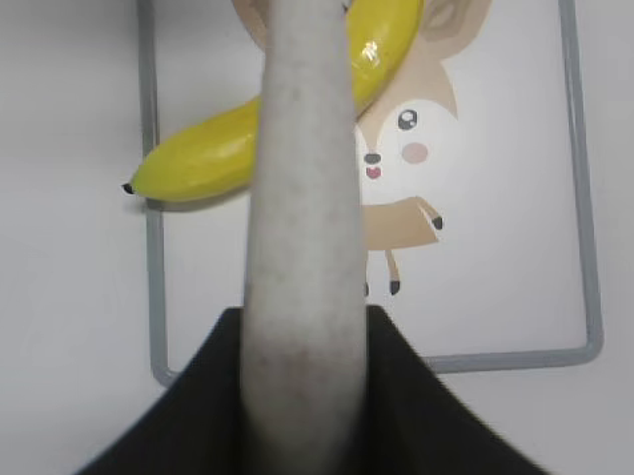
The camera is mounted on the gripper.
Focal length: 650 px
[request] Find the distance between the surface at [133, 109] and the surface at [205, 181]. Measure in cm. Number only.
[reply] 6.6
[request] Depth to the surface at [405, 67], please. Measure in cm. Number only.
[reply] 32.5
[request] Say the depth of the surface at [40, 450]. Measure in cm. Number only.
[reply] 31.7
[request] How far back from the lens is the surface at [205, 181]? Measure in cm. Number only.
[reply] 29.2
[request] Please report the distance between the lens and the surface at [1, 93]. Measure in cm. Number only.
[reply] 32.4
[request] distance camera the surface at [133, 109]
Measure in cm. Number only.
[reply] 32.6
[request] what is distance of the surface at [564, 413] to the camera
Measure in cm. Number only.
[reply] 32.3
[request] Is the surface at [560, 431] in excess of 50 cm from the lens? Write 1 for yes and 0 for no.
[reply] 0
